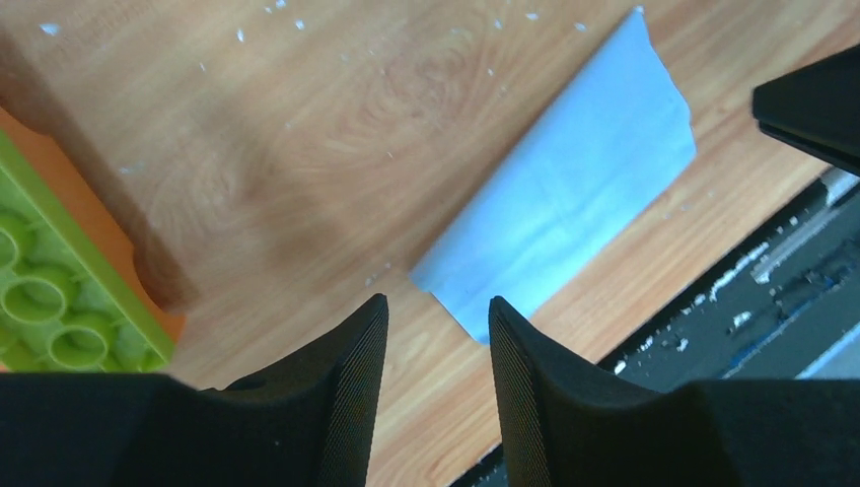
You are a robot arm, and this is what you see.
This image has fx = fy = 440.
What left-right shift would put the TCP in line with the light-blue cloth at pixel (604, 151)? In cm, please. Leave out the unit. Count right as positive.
7.1
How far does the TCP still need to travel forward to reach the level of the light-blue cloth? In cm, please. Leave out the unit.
7.1
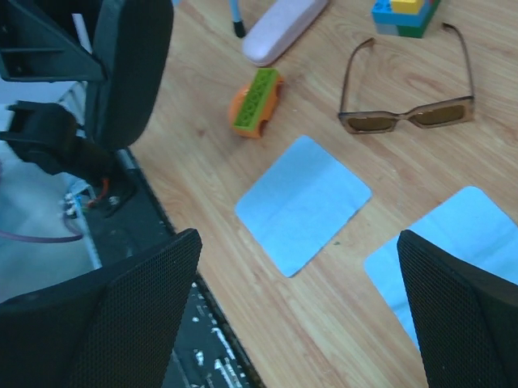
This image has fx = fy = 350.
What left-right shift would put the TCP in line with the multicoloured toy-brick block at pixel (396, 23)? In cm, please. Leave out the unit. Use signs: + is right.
11.3
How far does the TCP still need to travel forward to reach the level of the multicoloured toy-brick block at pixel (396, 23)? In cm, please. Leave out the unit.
36.7
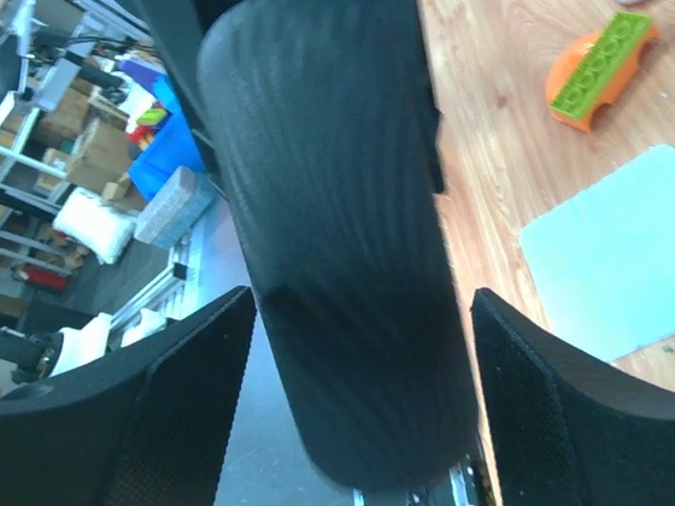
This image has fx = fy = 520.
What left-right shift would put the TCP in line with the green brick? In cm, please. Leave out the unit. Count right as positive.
19.6
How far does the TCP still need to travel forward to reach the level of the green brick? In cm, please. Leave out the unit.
31.0
